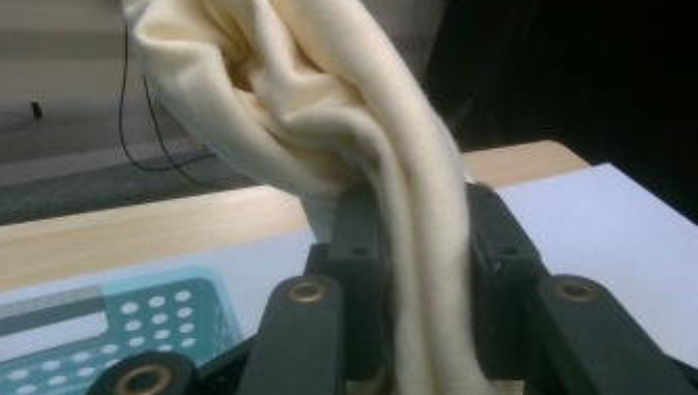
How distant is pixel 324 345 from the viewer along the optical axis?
2.33 inches

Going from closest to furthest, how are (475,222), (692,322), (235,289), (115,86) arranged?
1. (475,222)
2. (235,289)
3. (692,322)
4. (115,86)

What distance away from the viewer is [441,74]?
5.277ft

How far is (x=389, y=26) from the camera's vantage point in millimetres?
1666

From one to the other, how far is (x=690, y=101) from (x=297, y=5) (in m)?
1.20

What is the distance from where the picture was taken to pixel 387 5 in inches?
63.24

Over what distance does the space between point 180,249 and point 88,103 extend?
1.49 meters

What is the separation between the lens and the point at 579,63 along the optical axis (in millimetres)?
1271

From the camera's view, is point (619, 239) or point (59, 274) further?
point (619, 239)

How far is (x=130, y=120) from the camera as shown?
1483 mm

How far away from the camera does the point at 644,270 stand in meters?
0.50

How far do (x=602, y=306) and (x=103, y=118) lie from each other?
178.8 cm

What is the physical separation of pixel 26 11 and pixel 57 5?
67 millimetres

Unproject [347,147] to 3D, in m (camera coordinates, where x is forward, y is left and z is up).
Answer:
(0.094, 0.000, 0.010)

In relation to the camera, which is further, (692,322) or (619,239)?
(619,239)

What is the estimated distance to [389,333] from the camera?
8.6 cm

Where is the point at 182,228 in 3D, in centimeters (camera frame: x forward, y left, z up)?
(44.6, 16.1, -3.0)

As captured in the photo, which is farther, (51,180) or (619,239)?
(51,180)

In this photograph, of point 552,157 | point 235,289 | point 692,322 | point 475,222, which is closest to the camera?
point 475,222

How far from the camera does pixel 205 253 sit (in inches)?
15.92

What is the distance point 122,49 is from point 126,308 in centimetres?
118.1

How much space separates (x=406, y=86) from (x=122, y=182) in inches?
57.13

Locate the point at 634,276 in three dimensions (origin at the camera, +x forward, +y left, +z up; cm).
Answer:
(48.4, -31.6, -8.8)
